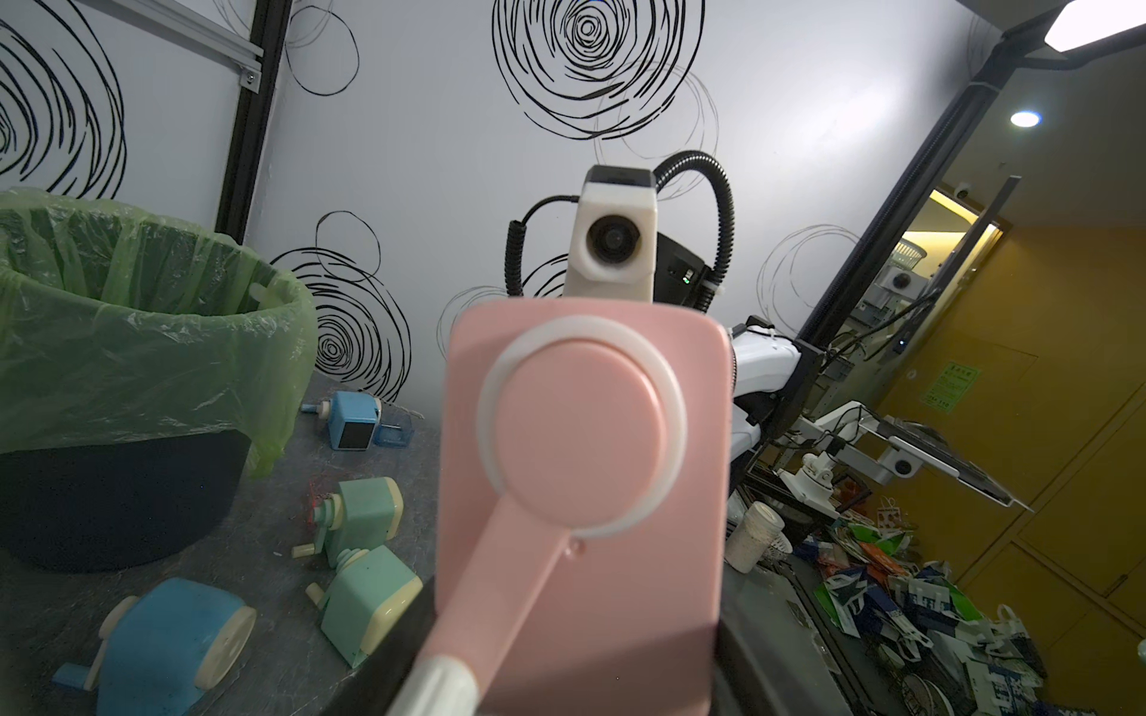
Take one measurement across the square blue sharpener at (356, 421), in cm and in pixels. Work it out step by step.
Physical size ≈ 6.4 cm
Edges: (329, 418), (375, 424)
Apparent size = sqrt((375 - 329)^2 + (424 - 418)^2) = 46 px
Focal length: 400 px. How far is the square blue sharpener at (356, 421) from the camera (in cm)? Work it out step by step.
Distance from the camera = focal length * physical size / apparent size = 400 * 6.4 / 46 = 55.7 cm
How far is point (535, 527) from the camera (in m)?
0.068
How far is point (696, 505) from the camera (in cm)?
7.3
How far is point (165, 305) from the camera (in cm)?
40.2
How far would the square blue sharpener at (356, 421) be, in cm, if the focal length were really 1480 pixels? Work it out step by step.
Distance from the camera = focal length * physical size / apparent size = 1480 * 6.4 / 46 = 205.9 cm
